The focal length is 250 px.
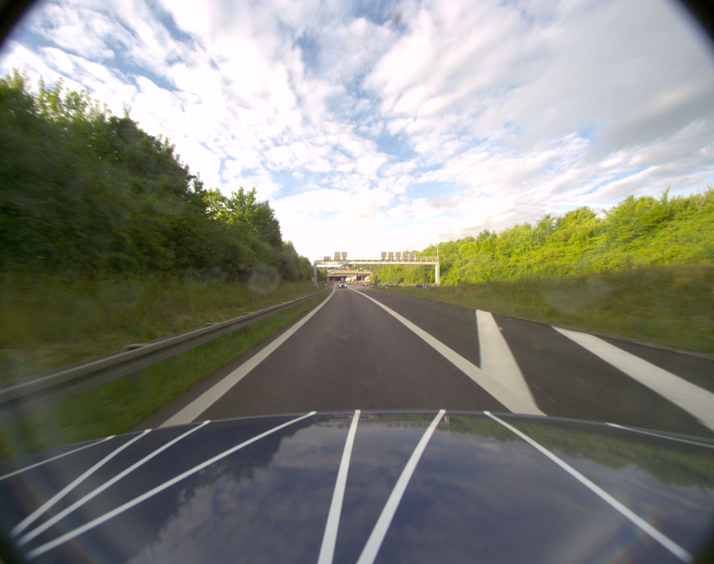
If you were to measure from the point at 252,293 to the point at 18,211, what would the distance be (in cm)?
1103

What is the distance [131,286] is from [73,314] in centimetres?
309

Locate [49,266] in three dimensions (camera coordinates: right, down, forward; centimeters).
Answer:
(-893, -52, 724)

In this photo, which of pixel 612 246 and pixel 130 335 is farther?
pixel 612 246

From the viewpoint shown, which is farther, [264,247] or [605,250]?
[605,250]

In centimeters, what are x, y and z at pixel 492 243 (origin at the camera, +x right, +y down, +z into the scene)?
(3406, -1035, 6350)

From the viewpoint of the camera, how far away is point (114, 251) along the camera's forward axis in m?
9.23

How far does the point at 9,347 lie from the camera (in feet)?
15.0

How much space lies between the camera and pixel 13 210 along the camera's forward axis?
5.96 m

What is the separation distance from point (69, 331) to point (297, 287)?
92.1ft

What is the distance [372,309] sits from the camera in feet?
46.5

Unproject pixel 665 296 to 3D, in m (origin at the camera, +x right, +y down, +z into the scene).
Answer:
(9.51, 0.35, 7.75)

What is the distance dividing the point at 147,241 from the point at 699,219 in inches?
2181

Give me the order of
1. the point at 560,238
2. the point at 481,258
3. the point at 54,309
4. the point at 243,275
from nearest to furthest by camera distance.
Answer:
1. the point at 54,309
2. the point at 243,275
3. the point at 560,238
4. the point at 481,258

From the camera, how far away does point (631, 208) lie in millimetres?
36514

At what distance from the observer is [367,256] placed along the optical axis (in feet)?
201

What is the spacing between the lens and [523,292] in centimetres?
1379

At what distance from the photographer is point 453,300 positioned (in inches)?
670

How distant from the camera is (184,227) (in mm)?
12230

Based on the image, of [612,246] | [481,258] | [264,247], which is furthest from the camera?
[481,258]

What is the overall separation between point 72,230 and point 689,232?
53194 millimetres

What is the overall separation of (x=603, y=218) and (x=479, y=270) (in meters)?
21.1

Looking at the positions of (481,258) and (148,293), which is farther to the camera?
(481,258)
